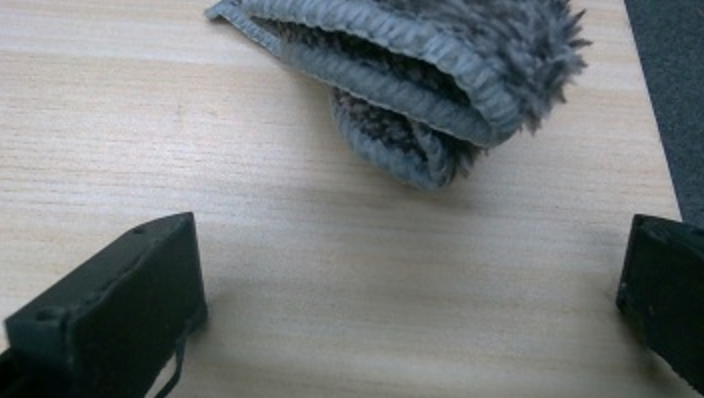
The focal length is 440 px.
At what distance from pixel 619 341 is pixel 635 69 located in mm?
83

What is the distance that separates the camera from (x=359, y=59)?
76 mm

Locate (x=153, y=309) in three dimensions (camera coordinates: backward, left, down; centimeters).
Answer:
(-7.0, 3.1, 1.7)

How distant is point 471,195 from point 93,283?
83 mm

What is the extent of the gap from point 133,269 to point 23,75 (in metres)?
0.10

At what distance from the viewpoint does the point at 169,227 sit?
7.8 cm

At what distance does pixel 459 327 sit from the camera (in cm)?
9.5

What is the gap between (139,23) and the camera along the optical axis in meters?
0.14

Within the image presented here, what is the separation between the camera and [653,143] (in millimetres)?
115

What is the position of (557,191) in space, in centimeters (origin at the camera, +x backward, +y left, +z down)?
(-10.9, -5.3, -0.2)

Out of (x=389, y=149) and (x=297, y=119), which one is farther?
(x=297, y=119)

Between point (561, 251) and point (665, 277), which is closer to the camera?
point (665, 277)

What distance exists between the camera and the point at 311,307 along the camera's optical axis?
9.8 cm

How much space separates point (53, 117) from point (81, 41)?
1.17 inches

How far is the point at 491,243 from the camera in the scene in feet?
0.34

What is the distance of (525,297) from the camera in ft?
0.32

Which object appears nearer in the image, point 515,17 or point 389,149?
point 515,17

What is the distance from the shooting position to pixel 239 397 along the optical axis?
90 millimetres

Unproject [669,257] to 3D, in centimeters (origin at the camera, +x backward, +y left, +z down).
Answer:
(-7.2, -5.5, 1.0)

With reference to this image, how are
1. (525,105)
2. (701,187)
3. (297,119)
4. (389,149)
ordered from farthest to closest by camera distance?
(701,187) > (297,119) > (389,149) > (525,105)

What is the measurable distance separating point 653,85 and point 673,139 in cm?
14.2

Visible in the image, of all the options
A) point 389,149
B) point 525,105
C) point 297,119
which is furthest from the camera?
point 297,119

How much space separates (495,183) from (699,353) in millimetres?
56
